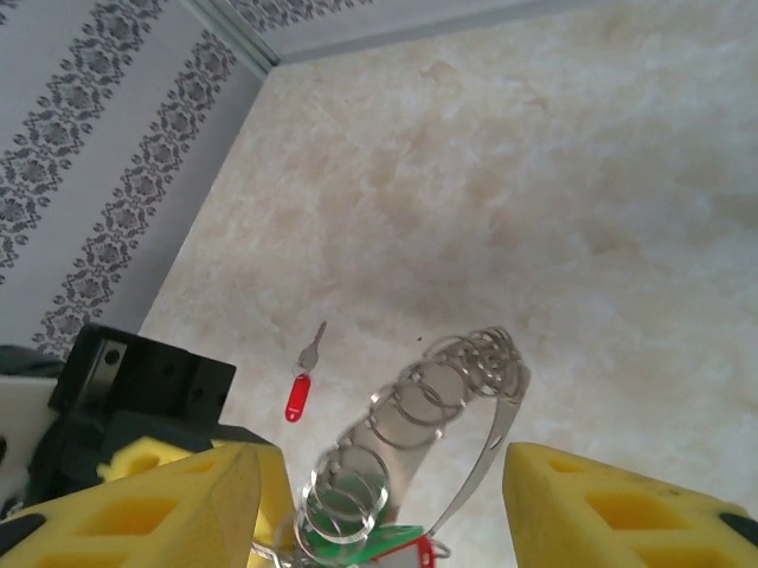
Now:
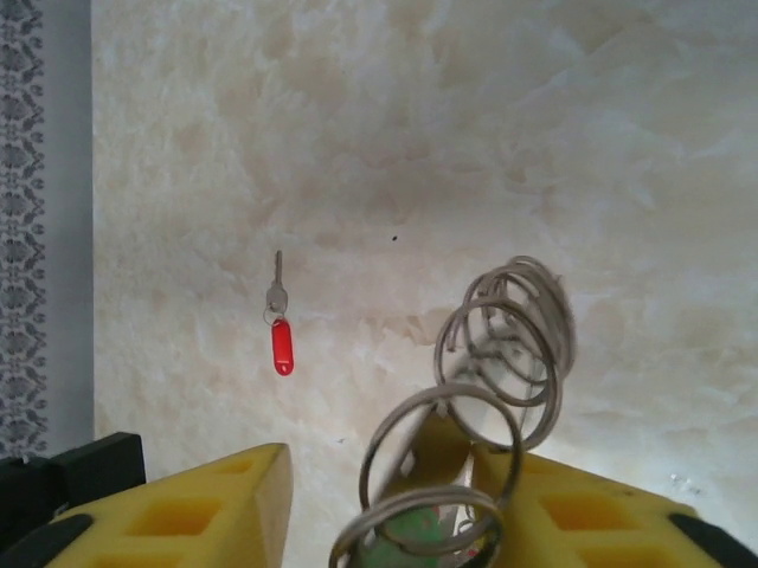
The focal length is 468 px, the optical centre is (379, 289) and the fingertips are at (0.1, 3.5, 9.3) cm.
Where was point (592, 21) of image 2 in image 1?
[599, 236]
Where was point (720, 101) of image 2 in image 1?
[670, 312]
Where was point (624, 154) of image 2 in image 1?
[601, 328]
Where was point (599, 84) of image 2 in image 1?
[595, 277]
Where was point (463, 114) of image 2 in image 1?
[498, 267]
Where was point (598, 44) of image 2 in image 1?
[600, 252]
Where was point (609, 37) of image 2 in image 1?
[608, 249]
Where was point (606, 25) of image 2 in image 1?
[608, 241]
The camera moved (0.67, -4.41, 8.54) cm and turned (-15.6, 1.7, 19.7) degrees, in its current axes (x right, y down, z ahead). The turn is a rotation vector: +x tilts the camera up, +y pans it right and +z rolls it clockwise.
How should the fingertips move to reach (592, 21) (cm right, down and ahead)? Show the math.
Match in image 1: (599, 236)
Lens distortion: small
Corrected for the turn = (599, 236) rotated by (15.6, -1.7, -19.7) degrees = (546, 26)
Disparity in x = 546 - 592 = -46 px
Pixels from centre = 546 - 379 = 167 px
Depth = (focal length * move right - pixels from centre * move ahead) / disparity = (468 * 0.67 - 167 * 8.54) / (-46) = (313.56 - 1426.18) / (-46) = -1112.62 / (-46) = 24.2 cm
Right of the camera ≈ 11.3 cm
Down from the camera ≈ -14.0 cm
From the fingertips = (right, down, depth) - fingertips = (11.3, -14.0, 24.2) - (0.1, 3.5, 9.3) = (11.2, -17.5, 14.9) cm
Is that point where the fingertips would close? no
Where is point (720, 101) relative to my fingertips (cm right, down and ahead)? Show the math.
Match in image 1: (670, 312)
Lens distortion: small
Corrected for the turn = (670, 312) rotated by (15.6, -1.7, -19.7) degrees = (634, 84)
Disparity in x = 634 - 720 = -86 px
Pixels from centre = 634 - 379 = 255 px
Depth = (focal length * move right - pixels from centre * move ahead) / disparity = (468 * 0.67 - 255 * 8.54) / (-86) = (313.56 - 2177.7) / (-86) = -1864.14 / (-86) = 21.7 cm
Right of the camera ≈ 16.1 cm
Down from the camera ≈ -8.9 cm
From the fingertips = (right, down, depth) - fingertips = (16.1, -8.9, 21.7) - (0.1, 3.5, 9.3) = (16.0, -12.4, 12.4) cm
Is that point where the fingertips would close? no
